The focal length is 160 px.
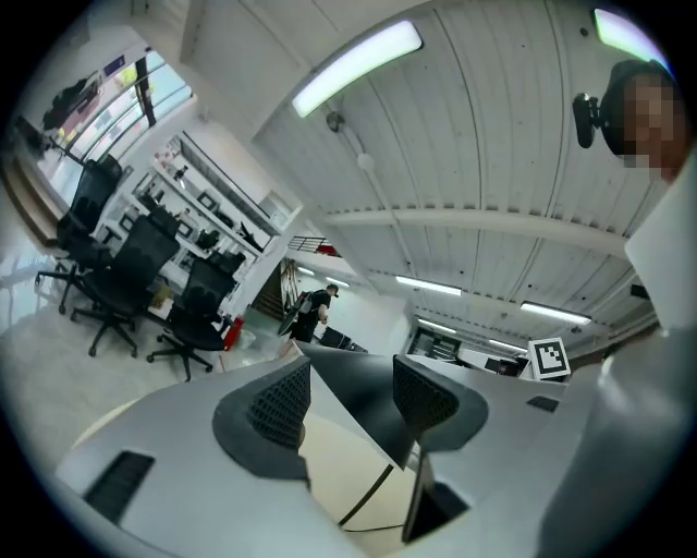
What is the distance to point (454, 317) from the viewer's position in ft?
14.244

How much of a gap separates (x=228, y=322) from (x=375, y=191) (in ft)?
7.709

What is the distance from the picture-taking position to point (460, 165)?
3.897ft

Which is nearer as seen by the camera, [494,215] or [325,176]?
[494,215]

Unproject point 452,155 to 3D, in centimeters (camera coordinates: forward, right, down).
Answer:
(115.3, 94.5, -112.3)

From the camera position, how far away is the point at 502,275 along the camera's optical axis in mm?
1974

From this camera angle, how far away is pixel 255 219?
2159mm

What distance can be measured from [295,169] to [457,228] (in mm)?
2596

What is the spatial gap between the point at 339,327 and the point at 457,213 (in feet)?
15.327

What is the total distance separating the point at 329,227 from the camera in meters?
3.280

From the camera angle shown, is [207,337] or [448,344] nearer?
[207,337]

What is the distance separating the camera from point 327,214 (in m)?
3.099

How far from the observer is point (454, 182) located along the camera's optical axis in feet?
4.494

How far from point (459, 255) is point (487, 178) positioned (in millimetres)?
1314

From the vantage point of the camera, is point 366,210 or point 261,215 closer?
point 261,215

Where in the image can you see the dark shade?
(359, 381)

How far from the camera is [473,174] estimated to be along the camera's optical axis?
118.8cm

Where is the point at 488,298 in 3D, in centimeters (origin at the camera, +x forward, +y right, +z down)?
(258.8, 266.6, 39.8)
